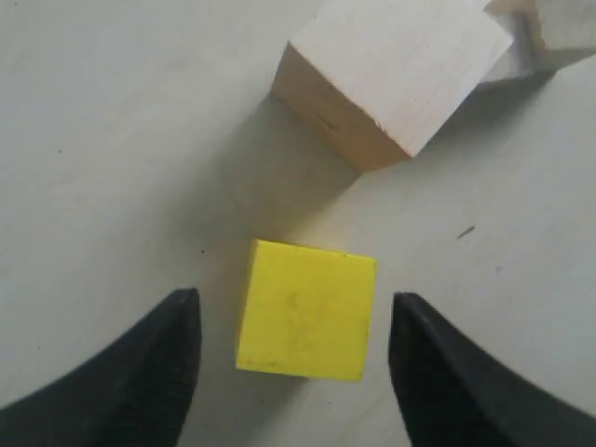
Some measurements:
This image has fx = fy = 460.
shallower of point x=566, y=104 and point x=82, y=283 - point x=82, y=283
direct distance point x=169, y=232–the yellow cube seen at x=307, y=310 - 10cm
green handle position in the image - can't see any green handle
